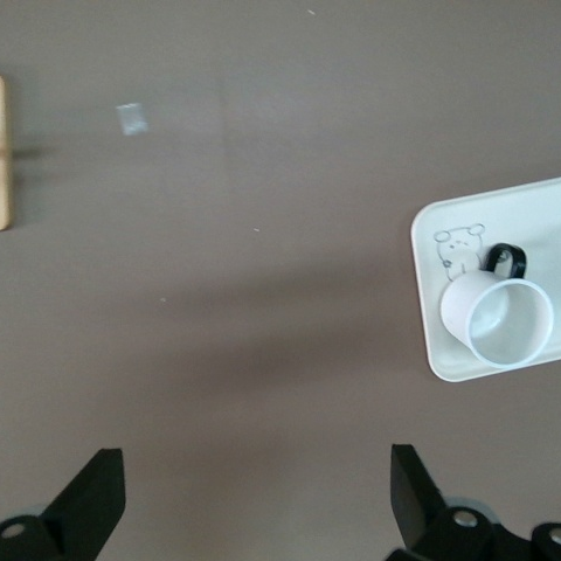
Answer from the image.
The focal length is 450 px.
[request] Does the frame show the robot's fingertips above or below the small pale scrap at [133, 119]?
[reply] Below.
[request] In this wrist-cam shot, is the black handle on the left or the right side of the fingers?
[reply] Right.
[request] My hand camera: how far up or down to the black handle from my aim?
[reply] 70 mm up.
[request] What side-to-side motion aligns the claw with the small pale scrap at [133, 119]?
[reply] 152 mm to the left.
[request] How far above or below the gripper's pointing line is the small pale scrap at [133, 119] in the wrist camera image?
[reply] 207 mm up.
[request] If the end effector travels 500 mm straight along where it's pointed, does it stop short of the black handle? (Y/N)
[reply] N.
